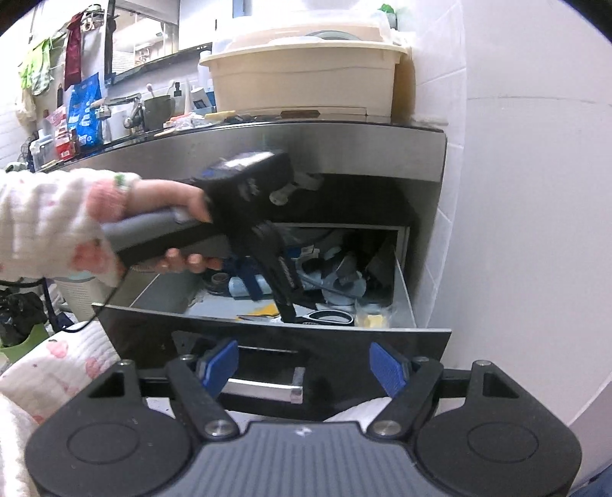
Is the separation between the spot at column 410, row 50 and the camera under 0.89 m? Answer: Yes
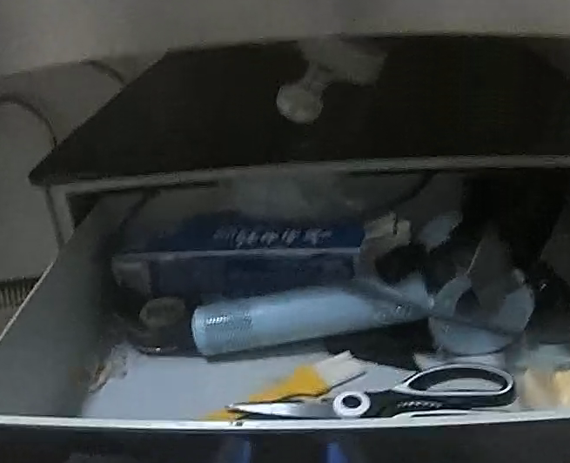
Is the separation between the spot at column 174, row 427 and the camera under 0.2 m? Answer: No
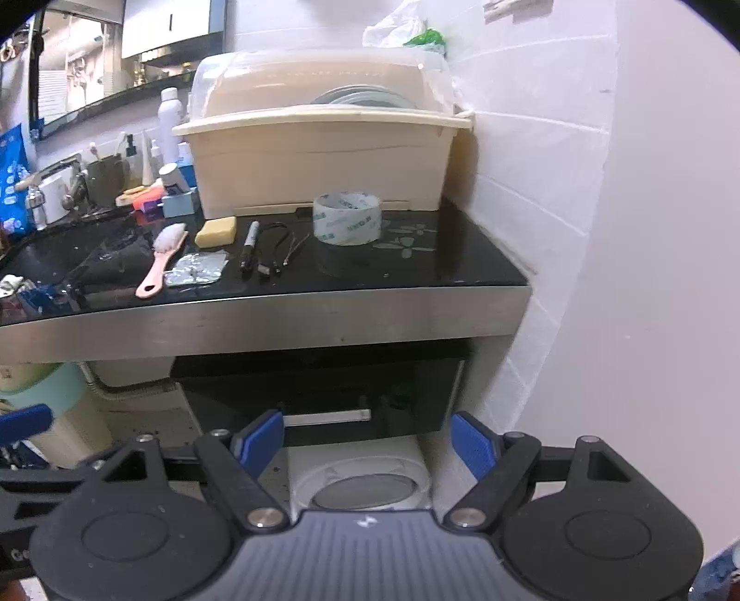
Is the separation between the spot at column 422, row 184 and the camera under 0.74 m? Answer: Yes
